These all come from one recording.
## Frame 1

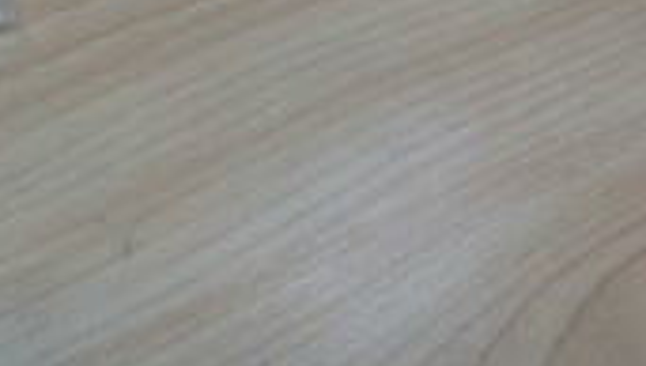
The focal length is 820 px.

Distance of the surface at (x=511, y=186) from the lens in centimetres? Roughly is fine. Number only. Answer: 17
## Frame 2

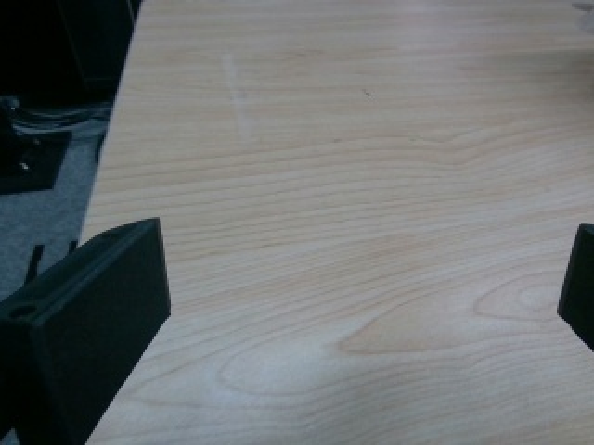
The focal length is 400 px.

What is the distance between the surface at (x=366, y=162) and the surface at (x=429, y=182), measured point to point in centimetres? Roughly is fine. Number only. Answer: 4
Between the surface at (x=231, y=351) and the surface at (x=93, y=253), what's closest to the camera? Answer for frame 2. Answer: surface at (x=93, y=253)
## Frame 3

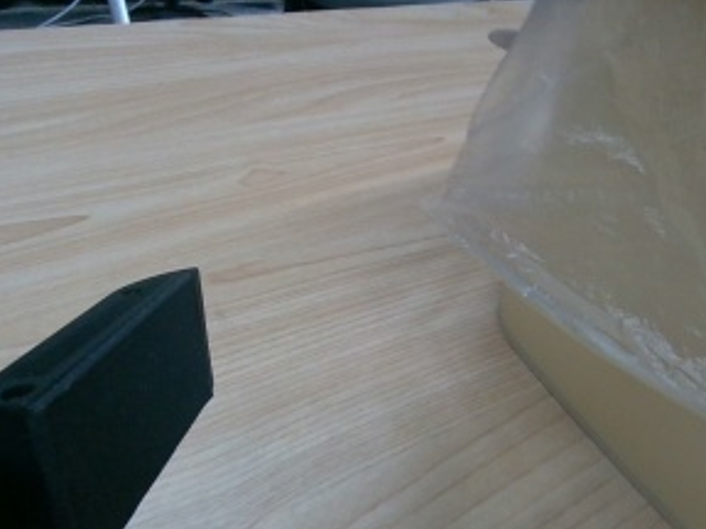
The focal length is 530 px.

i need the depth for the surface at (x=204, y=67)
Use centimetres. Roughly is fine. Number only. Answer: 34
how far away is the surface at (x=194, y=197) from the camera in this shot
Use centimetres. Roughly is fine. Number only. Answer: 25
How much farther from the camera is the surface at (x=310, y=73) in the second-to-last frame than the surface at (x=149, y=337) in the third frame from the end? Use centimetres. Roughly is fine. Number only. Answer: 19
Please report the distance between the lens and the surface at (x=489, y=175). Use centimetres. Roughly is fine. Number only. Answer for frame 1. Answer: 17
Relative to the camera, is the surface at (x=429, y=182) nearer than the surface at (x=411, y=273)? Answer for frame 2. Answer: no
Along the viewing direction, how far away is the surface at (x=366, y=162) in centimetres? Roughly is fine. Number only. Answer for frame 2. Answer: 23
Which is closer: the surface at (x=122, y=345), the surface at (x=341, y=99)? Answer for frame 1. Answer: surface at (x=122, y=345)
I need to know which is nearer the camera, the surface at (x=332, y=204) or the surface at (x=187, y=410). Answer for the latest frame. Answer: surface at (x=187, y=410)
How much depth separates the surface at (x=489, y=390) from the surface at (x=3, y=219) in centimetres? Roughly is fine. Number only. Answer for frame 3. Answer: 5
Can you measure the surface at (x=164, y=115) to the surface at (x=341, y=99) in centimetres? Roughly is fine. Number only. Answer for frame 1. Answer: 4
